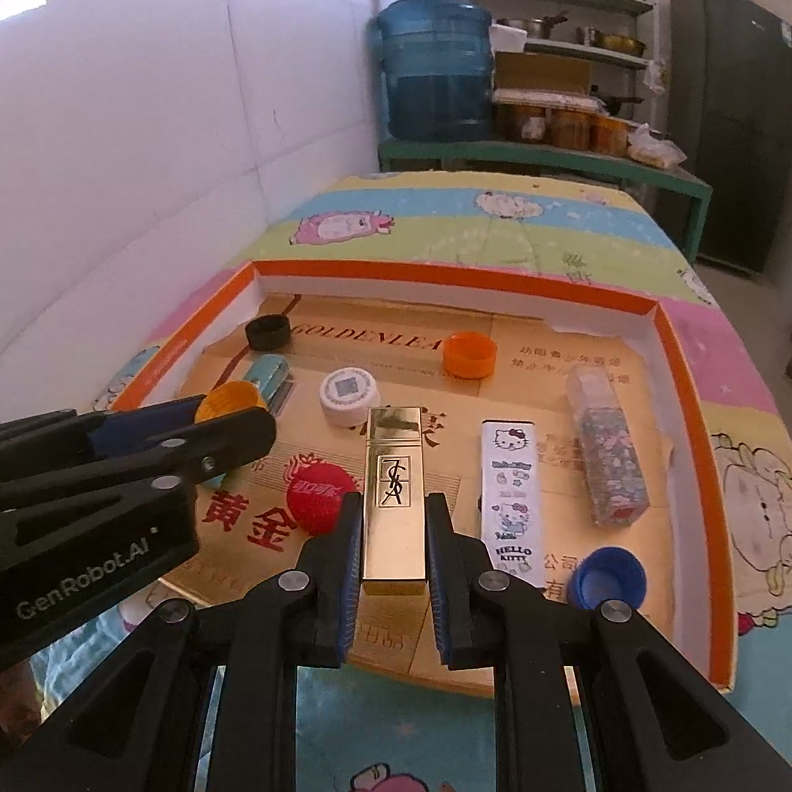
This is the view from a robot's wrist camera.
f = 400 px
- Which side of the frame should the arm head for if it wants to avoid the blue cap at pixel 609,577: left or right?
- left
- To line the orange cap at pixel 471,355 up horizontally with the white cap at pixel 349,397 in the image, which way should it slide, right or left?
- left
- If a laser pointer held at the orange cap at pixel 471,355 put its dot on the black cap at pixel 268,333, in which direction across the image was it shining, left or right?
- left
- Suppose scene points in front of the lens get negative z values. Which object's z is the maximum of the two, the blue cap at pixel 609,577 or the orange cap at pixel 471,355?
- the blue cap
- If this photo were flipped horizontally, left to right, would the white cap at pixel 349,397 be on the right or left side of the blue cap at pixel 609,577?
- right
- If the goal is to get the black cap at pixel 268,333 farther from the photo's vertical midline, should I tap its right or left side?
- right
